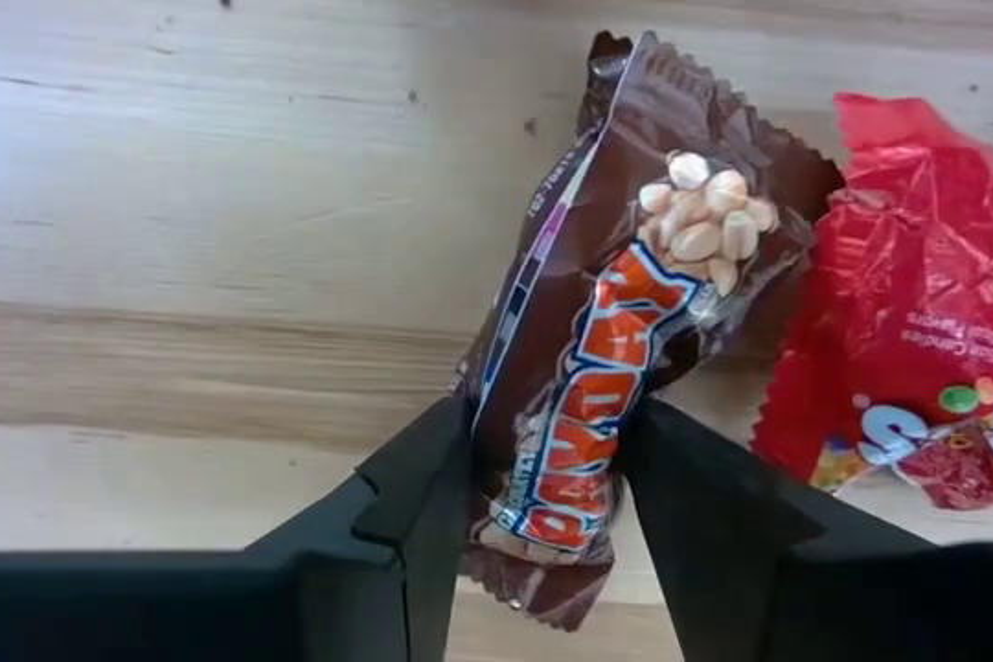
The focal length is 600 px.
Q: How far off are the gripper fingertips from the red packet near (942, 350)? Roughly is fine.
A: Approximately 59 mm
